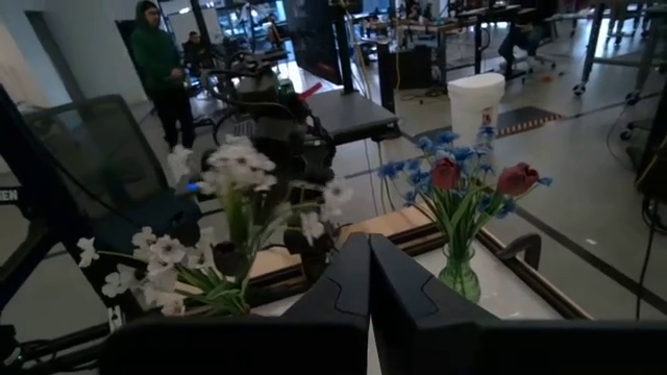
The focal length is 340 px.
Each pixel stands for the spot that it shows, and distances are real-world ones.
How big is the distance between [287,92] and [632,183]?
9.293 feet

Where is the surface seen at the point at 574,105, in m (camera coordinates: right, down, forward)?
(2.671, -0.919, 3.712)

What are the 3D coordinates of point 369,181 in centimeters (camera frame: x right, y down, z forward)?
(27.1, -4.8, 277.3)

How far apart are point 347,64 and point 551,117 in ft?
10.035

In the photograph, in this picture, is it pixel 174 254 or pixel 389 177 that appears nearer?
pixel 174 254

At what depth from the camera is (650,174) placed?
2.079 metres

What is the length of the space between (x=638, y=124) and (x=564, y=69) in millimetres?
2566

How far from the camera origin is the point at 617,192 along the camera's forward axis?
227.4 centimetres

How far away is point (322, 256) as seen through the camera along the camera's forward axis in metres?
0.688

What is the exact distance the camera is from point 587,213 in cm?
213.0

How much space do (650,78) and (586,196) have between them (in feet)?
7.705

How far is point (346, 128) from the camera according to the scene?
1.131 meters

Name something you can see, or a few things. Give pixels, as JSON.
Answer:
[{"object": "spray", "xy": [242, 166]}]

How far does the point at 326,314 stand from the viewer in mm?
57

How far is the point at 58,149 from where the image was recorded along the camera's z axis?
1561 mm

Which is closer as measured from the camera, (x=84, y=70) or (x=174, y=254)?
(x=174, y=254)

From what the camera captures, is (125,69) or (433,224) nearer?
(433,224)

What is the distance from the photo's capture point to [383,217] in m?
0.885
